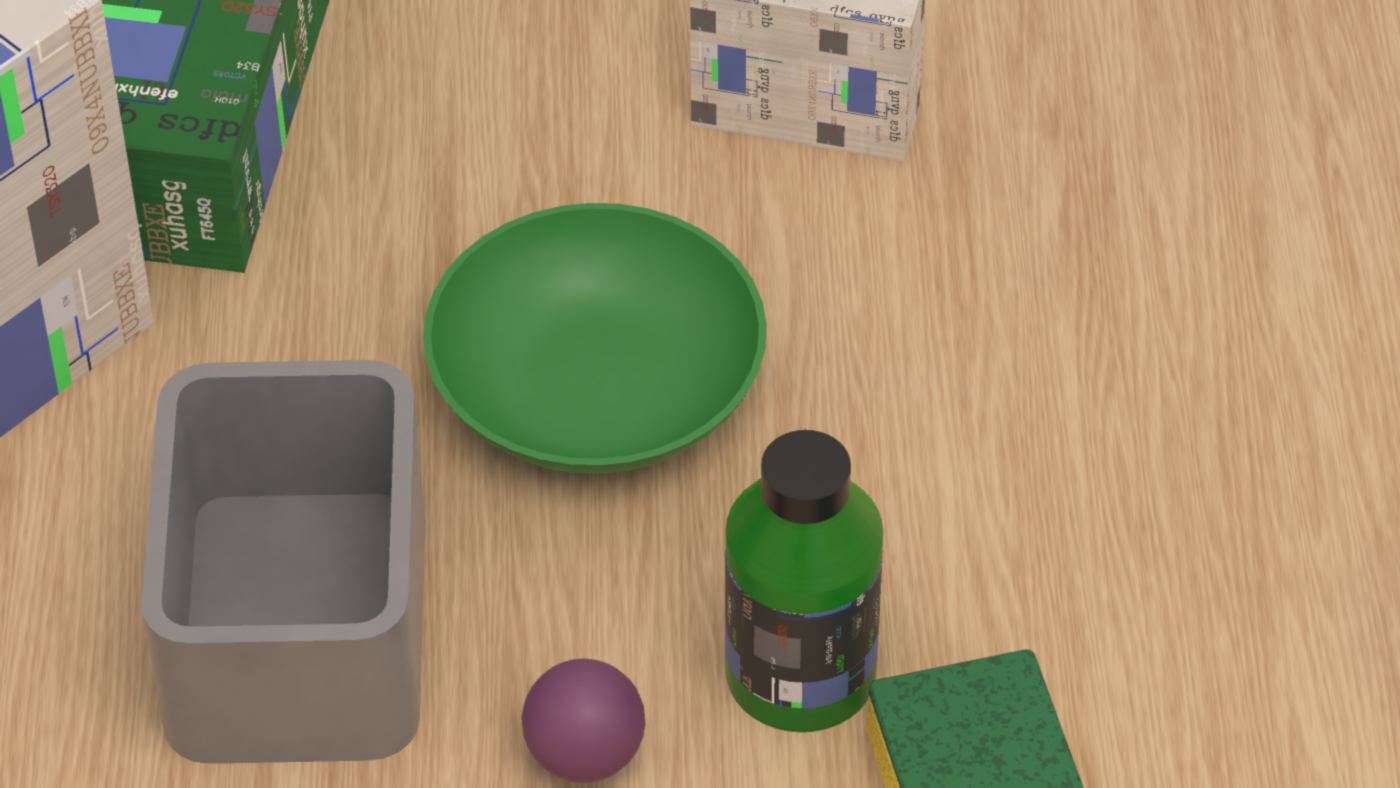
<question>What's the range from the camera to the bin at (286, 551)?
1) 0.37 m
2) 3.07 m
3) 1.51 m
4) 0.74 m</question>
<answer>3) 1.51 m</answer>
<question>camera to the bowl at (595, 337) distance pls
1) 3.16 m
2) 1.58 m</question>
<answer>2) 1.58 m</answer>
<question>Can you tell if the ball at (583, 720) is more than 0.7 m away from the camera?
1) No
2) Yes</question>
<answer>2) Yes</answer>
<question>From the camera, how far is the bottle at (802, 587)?
1) 1.40 m
2) 2.84 m</question>
<answer>1) 1.40 m</answer>
<question>how far away is the point at (496, 223) from the camera in this shot
1) 2.81 m
2) 1.62 m</question>
<answer>2) 1.62 m</answer>
